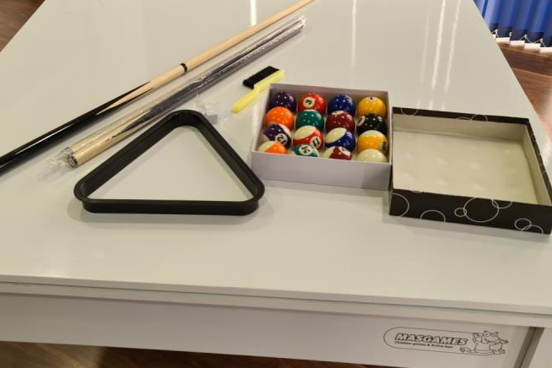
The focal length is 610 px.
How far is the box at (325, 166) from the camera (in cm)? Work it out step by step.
Endpoints: (249, 161), (389, 161)
Physical size ≈ 26.7 cm
Size in pixels = 389 - 249 = 140 px
Depth = focal length × physical size / size in pixels = 610 × 26.7 / 140 = 116.3 cm
